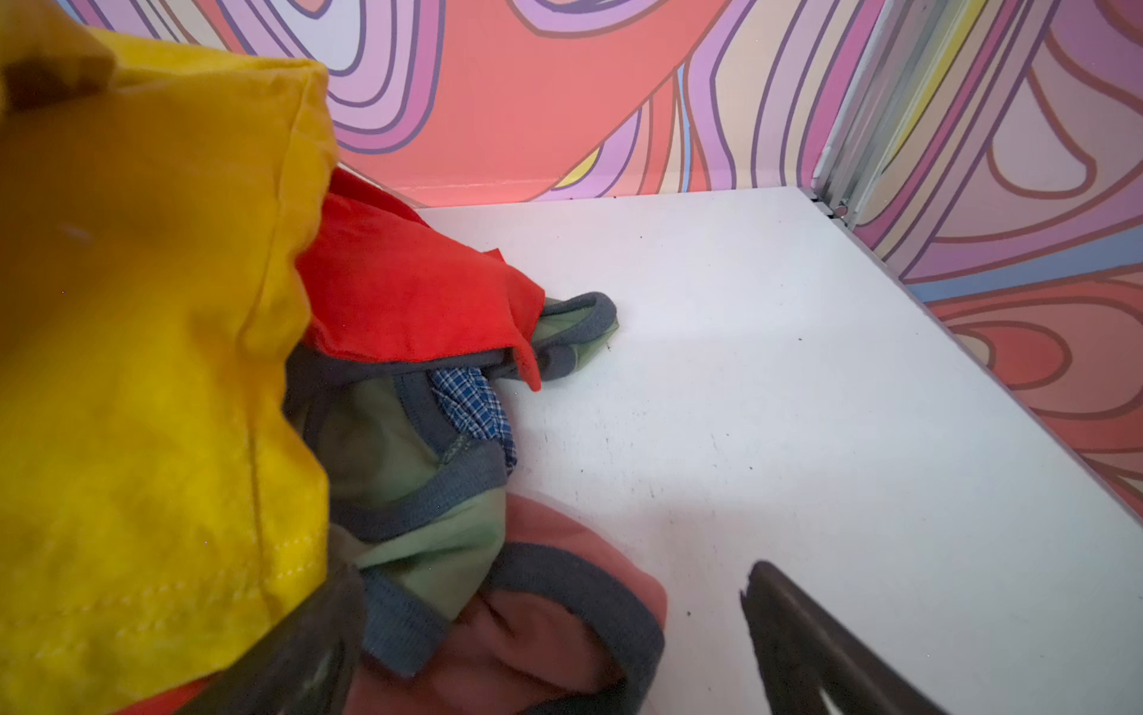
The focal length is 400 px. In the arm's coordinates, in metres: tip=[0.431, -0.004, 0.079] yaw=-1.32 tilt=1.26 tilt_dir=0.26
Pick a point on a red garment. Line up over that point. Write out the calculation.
Red garment: pixel (411, 299)
Where the gripper would land: (550, 641)
Error right in the picture ≈ -0.054 m
Error up in the picture ≈ 0.100 m
Picture right, in the arm's axes = (cos(yaw), sin(yaw)) = (cos(-1.32), sin(-1.32)) = (0.248, -0.969)
Picture up, in the arm's axes = (-sin(yaw), cos(yaw)) = (0.969, 0.248)
Move = error right × picture right + error up × picture up = -0.054 × (0.248, -0.969) + 0.100 × (0.969, 0.248) = (0.084, 0.077) m
Target = tip + move = (0.431, -0.004) + (0.084, 0.077) = (0.515, 0.073) m
Distance to move = √(0.084² + 0.077²) = 0.114 m
Lined up already (within 0.02 m)? 0.114 ≥ 0.02, so no
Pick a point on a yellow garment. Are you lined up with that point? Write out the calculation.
Yellow garment: pixel (164, 515)
Where the gripper would land: (550, 641)
Error right in the picture ≈ -0.083 m
Error up in the picture ≈ 0.009 m
Picture right, in the arm's axes = (cos(yaw), sin(yaw)) = (cos(-1.32), sin(-1.32)) = (0.248, -0.969)
Picture up, in the arm's axes = (-sin(yaw), cos(yaw)) = (0.969, 0.248)
Move = error right × picture right + error up × picture up = -0.083 × (0.248, -0.969) + 0.009 × (0.969, 0.248) = (-0.012, 0.083) m
Target = tip + move = (0.431, -0.004) + (-0.012, 0.083) = (0.419, 0.079) m
Distance to move = √((-0.012)² + 0.083²) = 0.084 m
Lined up (within 0.02 m)? 0.084 ≥ 0.02, so no
